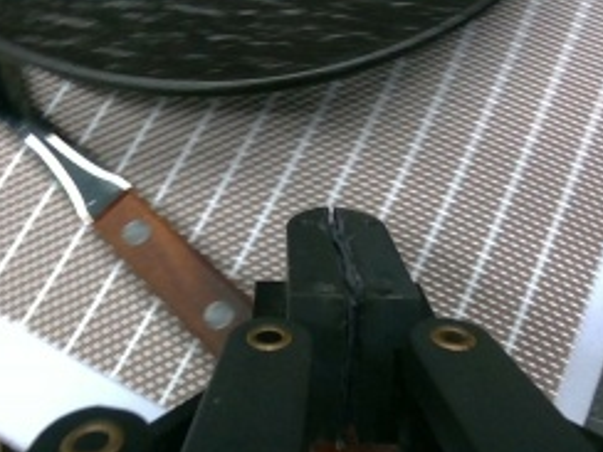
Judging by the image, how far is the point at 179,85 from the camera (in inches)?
4.43

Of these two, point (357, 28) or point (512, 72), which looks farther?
point (512, 72)

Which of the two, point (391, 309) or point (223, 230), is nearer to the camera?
point (391, 309)

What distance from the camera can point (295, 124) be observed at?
0.137 meters

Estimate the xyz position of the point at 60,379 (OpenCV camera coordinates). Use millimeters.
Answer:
(-55, 35, 121)

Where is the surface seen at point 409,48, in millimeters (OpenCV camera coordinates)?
(23, -38, 116)

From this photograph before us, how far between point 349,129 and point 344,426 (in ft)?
0.257

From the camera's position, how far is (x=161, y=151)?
13.5 centimetres

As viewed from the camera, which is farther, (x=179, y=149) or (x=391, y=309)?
(x=179, y=149)

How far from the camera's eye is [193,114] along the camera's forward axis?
137 millimetres

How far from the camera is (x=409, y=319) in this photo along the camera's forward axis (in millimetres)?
76

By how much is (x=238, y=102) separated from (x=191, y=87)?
0.027 m

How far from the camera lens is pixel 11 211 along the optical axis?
0.130m

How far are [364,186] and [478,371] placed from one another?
0.242 feet

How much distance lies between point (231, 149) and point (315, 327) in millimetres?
70

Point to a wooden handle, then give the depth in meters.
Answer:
(171, 267), 0.116 meters

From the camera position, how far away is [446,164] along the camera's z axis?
0.135 metres

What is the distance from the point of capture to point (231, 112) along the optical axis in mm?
138
